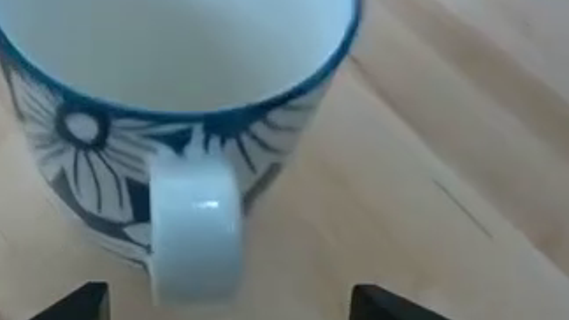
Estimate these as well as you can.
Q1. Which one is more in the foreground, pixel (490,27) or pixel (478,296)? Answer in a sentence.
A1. I'd say pixel (478,296).

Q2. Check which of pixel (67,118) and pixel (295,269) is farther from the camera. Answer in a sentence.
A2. The farther one is pixel (295,269).

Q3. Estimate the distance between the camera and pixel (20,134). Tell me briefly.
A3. 21.2 centimeters from the camera.

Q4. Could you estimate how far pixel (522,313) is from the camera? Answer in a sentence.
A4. The camera is 22.2 centimeters from pixel (522,313).

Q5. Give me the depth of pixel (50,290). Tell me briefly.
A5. Close to 18.2 centimeters.

